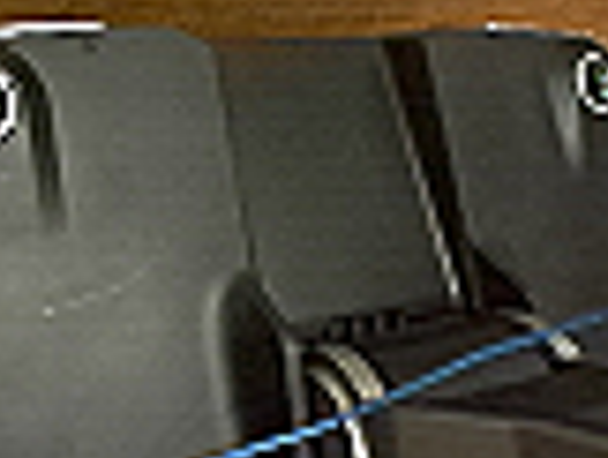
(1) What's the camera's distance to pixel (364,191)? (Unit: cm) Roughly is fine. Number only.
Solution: 57
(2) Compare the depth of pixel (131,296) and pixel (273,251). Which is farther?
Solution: pixel (273,251)
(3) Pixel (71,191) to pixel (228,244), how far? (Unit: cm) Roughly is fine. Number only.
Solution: 11
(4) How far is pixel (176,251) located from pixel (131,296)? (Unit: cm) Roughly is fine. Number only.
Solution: 4
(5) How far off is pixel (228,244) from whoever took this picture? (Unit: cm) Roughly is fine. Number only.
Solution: 47
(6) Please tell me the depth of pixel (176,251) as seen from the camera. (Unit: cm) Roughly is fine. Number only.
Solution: 45
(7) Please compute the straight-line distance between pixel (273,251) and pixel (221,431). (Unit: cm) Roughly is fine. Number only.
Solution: 14
